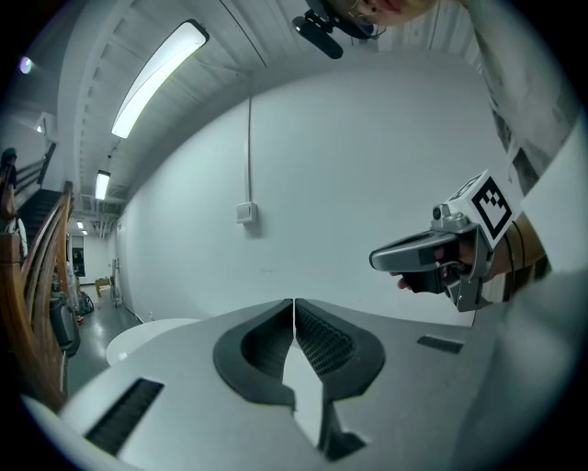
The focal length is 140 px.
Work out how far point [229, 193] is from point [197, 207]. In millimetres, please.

I get 296 mm.

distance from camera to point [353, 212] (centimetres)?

48.9 cm.

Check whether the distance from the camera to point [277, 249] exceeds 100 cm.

no

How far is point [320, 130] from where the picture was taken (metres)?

I'd estimate 0.539 m.

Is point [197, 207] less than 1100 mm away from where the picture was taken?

yes

